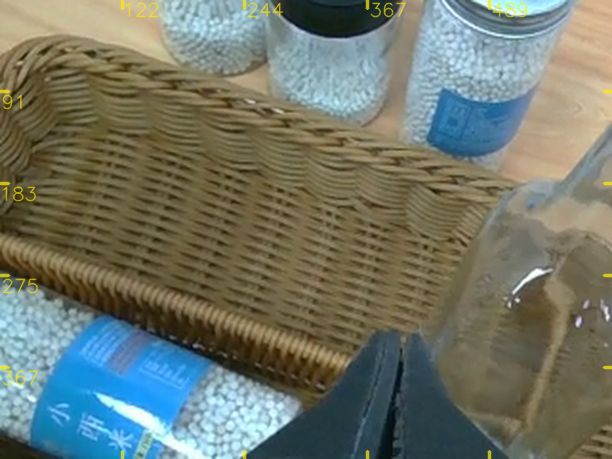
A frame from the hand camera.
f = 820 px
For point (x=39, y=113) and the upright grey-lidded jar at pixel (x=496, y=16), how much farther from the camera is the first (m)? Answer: About 0.112 meters.
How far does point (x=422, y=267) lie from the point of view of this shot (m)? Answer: About 0.406 meters.
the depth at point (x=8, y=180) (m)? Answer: About 0.411 meters.
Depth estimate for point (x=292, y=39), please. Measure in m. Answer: About 0.377 meters.
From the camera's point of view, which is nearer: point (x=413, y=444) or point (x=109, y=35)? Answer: Point (x=413, y=444).
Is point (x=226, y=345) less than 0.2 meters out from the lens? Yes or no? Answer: No.
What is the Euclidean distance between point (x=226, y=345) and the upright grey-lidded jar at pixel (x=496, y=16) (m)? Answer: About 0.174 meters.
